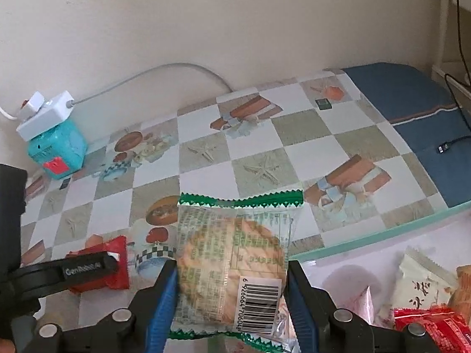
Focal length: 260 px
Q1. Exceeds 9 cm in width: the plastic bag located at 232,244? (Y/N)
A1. N.

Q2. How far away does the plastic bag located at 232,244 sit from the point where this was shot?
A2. 11.1 cm.

